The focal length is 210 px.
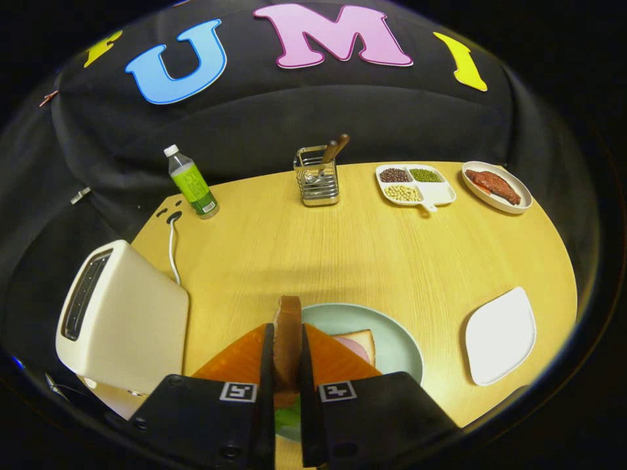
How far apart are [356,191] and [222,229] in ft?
1.026

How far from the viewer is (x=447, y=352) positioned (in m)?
0.186

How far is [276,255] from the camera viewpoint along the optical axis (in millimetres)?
356

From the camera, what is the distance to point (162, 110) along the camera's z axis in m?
0.422

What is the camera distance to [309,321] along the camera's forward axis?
0.766 feet

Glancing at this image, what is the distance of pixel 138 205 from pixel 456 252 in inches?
42.85

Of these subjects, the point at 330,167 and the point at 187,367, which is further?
the point at 330,167

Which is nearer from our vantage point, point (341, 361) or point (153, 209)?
point (341, 361)

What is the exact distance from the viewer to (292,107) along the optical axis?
47.5cm

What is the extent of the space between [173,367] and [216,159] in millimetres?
637

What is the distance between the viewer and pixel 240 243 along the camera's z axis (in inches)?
15.53

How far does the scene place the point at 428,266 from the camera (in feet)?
0.946

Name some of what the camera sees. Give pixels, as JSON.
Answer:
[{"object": "bread slice", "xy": [287, 339]}]

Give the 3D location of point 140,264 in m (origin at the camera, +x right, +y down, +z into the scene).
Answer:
(-0.214, 0.041, 0.202)

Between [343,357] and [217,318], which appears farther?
[217,318]

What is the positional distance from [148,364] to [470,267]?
18.50 inches

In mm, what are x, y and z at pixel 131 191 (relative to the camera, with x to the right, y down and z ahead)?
(-751, -225, 641)

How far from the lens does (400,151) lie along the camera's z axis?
1.867ft
